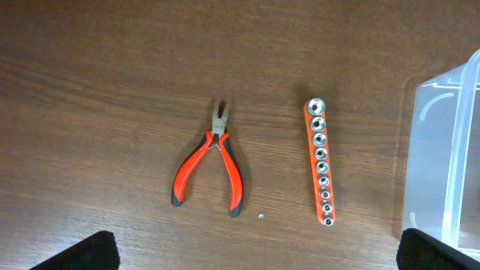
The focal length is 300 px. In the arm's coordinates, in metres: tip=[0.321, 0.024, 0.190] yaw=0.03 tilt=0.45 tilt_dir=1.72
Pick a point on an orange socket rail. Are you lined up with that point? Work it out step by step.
Orange socket rail: pixel (315, 108)
Where the gripper would land: (270, 173)
Offset right in the image ≈ 0.041 m
Offset up in the image ≈ 0.064 m
Image right, in the arm's axes = (cos(yaw), sin(yaw)) = (cos(0.03), sin(0.03)) = (1.000, 0.030)
Image up, in the arm's axes = (-sin(yaw), cos(yaw)) = (-0.030, 1.000)
Move = offset right × image right + offset up × image up = 0.041 × (1.000, 0.030) + 0.064 × (-0.030, 1.000) = (0.039, 0.065) m
New position = tip + move = (0.321, 0.024) + (0.039, 0.065) = (0.360, 0.089) m
Length of the move = √(0.039² + 0.065²) = 0.076 m
Lined up (within 0.02 m)? 0.076 ≥ 0.02, so no
